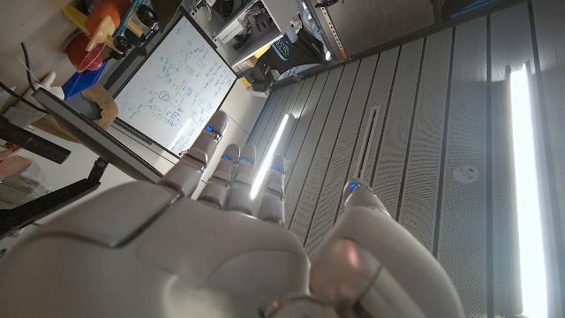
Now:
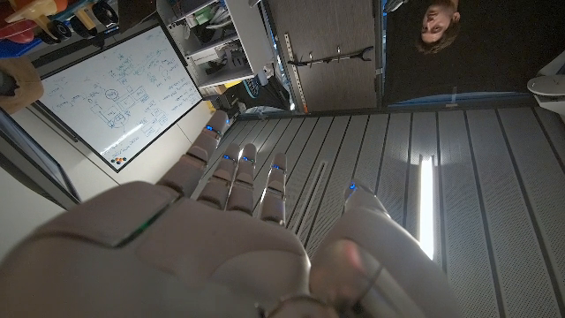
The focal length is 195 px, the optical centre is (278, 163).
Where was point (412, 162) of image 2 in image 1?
[495, 78]
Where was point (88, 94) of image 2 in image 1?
[148, 102]
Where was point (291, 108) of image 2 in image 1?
[327, 58]
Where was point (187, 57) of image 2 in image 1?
[215, 39]
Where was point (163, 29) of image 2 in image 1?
[188, 18]
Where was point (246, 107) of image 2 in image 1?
[280, 73]
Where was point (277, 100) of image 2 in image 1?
[310, 54]
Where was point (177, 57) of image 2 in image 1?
[206, 42]
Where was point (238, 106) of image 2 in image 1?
[272, 74]
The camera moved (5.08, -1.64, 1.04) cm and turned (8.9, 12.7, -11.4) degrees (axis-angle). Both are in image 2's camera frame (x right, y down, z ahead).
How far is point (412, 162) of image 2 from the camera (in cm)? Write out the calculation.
Same point in image 1: (495, 78)
Lens distortion: small, but non-square pixels can throw off triangulation
Depth by eye ≈ 152.1 cm
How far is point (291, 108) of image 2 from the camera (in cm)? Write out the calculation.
Same point in image 1: (327, 58)
Lens distortion: small, but non-square pixels can throw off triangulation
Depth by eye ≈ 240.0 cm
